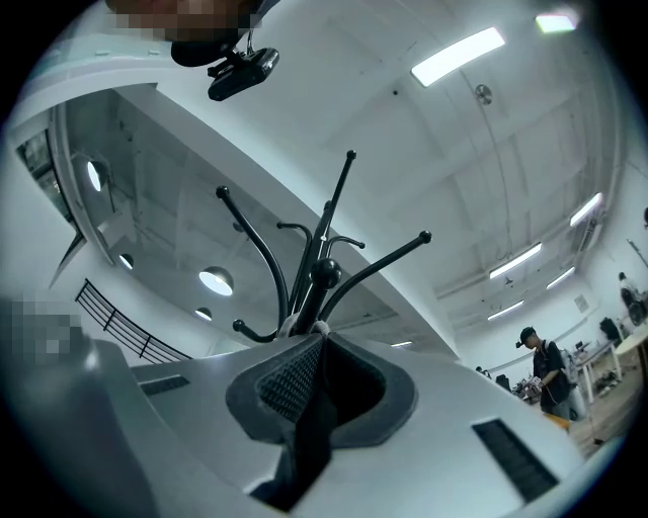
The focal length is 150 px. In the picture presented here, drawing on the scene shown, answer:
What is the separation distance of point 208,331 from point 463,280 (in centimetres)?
788.5

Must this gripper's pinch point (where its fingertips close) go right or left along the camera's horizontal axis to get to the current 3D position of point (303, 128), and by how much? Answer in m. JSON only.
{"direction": "left", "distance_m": 0.238}

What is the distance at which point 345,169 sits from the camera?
31.6 centimetres

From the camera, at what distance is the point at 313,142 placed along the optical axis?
5.379ft

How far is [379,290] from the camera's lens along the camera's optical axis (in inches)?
54.86

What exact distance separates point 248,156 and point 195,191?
228.1 cm

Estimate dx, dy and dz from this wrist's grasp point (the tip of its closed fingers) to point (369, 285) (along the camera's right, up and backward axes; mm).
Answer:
(424, -198, -1249)

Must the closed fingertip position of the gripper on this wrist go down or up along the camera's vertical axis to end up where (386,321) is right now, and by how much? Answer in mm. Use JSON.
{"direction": "down", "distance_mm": 1743}

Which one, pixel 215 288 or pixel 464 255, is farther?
pixel 464 255

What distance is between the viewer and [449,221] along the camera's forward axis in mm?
2061

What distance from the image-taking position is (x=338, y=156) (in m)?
1.753

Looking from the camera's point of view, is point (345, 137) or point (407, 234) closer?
point (345, 137)

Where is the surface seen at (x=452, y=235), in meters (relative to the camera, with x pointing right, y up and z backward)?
(2.255, 0.408, -2.204)

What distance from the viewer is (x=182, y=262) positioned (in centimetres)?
337.7

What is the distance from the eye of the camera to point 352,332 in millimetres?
4778

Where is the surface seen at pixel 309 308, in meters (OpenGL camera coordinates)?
(-0.011, -0.040, -0.120)

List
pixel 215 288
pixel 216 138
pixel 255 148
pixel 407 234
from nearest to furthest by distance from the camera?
pixel 216 138, pixel 255 148, pixel 215 288, pixel 407 234

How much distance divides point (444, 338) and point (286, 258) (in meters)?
3.665

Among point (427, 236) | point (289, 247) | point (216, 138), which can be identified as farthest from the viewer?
point (289, 247)

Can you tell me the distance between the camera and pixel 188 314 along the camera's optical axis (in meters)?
4.006

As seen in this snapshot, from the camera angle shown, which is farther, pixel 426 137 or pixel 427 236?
pixel 426 137

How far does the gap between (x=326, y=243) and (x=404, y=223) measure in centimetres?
240.6

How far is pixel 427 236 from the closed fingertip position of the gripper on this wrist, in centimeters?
22.9

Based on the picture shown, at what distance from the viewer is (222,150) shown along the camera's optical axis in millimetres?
672

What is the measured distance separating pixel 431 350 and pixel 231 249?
6739 millimetres

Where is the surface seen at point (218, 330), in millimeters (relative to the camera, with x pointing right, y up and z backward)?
(-3750, -2567, -4530)

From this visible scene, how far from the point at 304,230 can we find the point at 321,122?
1.908 meters
